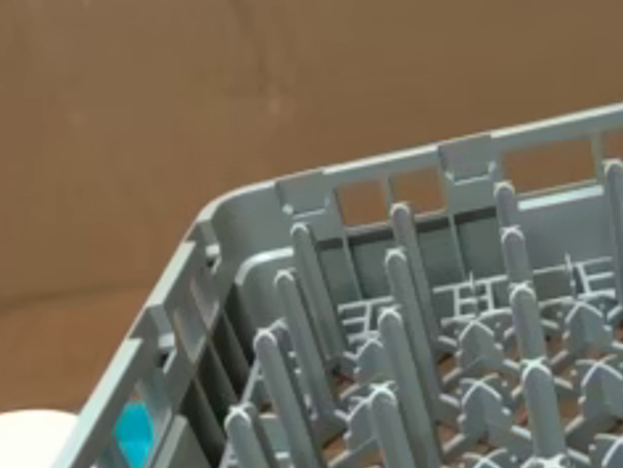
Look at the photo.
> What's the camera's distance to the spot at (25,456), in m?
0.451 m or so.
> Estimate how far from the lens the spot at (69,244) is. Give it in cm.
Around 68.9 cm.
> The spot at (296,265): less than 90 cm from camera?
yes
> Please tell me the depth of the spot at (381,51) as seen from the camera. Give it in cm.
57.8 cm, roughly.
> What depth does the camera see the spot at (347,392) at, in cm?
It's about 44.2 cm away.
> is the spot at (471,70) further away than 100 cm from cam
no
